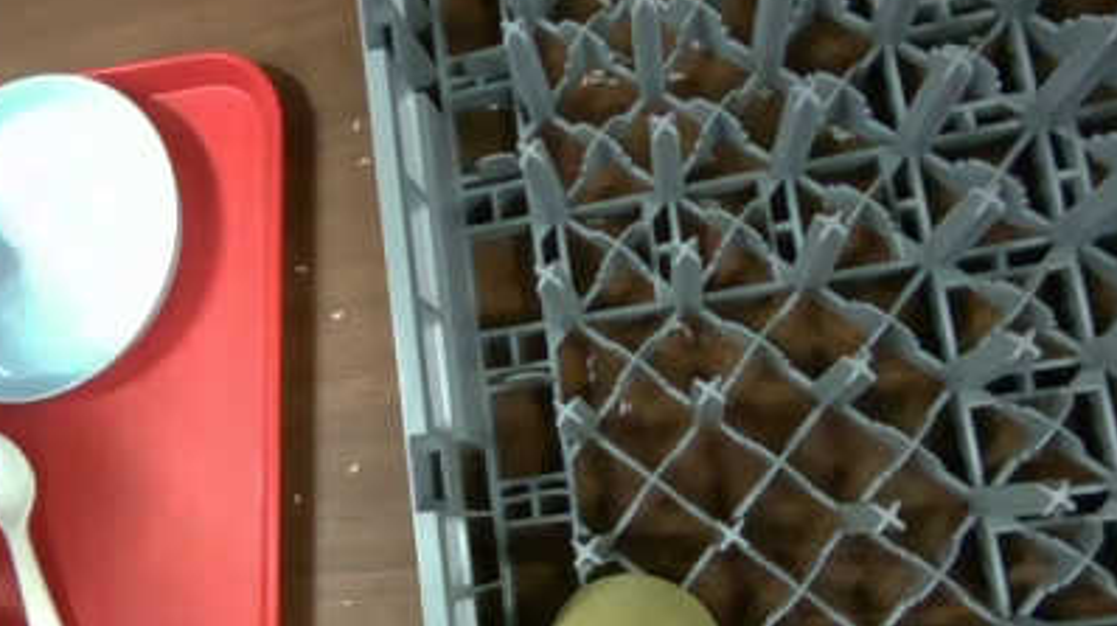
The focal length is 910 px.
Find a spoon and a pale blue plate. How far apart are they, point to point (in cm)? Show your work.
Spoon: at (4, 467), depth ≈ 49.3 cm
Pale blue plate: at (40, 200), depth ≈ 52.2 cm
Gap in the image plane ≈ 15.1 cm
Depth gap = 52.2 - 49.3 = 2.9 cm
Distance = sqrt(gap in the image plane^2 + depth gap^2) = sqrt(15.1^2 + 2.9^2) = 15.4 cm
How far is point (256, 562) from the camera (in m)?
0.461
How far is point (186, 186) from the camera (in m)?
0.501
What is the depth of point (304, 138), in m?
0.490
